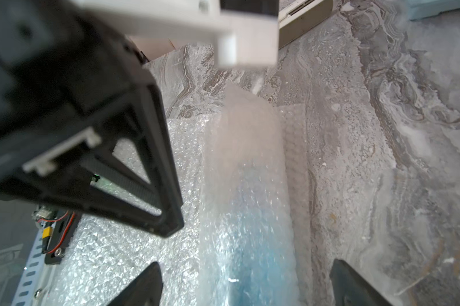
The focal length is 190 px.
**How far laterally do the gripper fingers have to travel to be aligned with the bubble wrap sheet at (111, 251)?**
Left: 172 mm.

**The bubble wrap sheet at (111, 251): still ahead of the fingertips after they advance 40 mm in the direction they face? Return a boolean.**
True

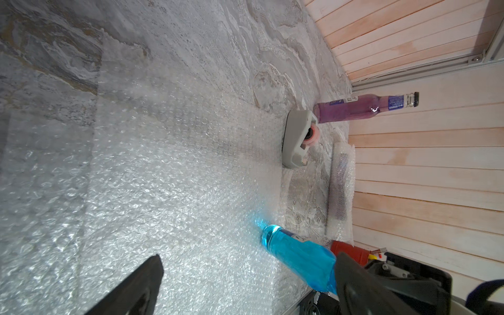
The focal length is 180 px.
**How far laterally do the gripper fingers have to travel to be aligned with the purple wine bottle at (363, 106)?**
Right: 264 mm.

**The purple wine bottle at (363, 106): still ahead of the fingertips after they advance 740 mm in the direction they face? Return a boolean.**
False

